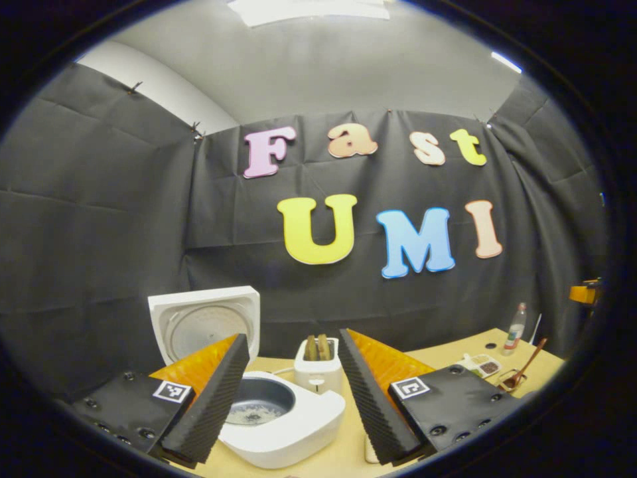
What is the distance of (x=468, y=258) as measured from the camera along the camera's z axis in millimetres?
782

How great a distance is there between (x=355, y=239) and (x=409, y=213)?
27.5cm

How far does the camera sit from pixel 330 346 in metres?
0.582

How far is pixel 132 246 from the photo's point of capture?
0.635 metres

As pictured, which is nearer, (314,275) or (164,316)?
(164,316)

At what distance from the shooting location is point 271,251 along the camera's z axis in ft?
3.030

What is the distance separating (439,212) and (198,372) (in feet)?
3.256

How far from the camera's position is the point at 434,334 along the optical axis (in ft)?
2.468

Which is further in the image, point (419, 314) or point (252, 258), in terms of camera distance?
point (252, 258)

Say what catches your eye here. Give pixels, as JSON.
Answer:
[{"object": "rice cooker", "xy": [277, 415]}]

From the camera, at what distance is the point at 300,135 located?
1027 millimetres

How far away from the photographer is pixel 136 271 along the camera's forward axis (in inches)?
25.16

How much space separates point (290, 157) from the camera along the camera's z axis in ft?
3.307

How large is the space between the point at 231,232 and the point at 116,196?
59.8 centimetres

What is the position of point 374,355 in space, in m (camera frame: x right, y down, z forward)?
(0.036, 0.078, 0.107)

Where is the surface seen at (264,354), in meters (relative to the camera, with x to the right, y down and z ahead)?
(-0.238, 0.628, 0.845)

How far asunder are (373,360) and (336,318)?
31.68 inches
